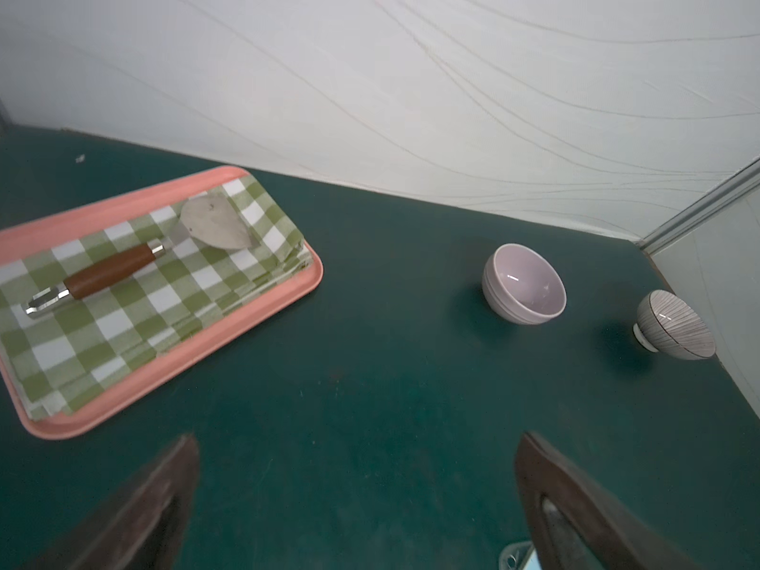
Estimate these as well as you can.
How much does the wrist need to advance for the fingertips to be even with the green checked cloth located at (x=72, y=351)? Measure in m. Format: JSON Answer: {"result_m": 0.16}
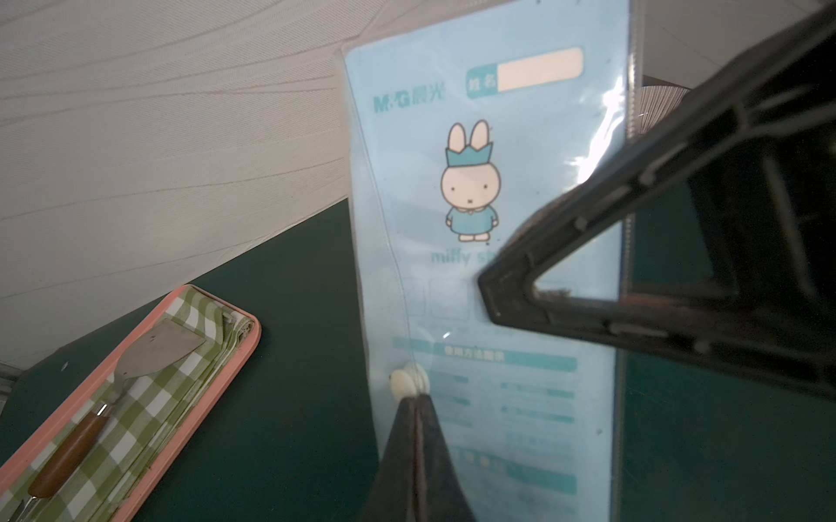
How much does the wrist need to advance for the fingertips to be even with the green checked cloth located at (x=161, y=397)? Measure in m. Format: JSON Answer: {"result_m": 0.18}
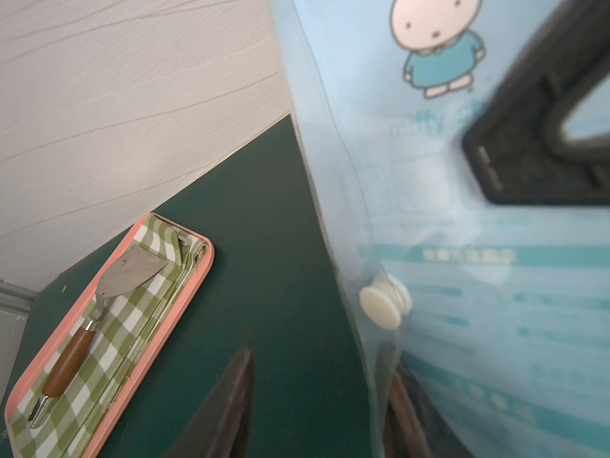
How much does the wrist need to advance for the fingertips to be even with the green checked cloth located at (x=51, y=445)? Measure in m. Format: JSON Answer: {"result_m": 0.11}
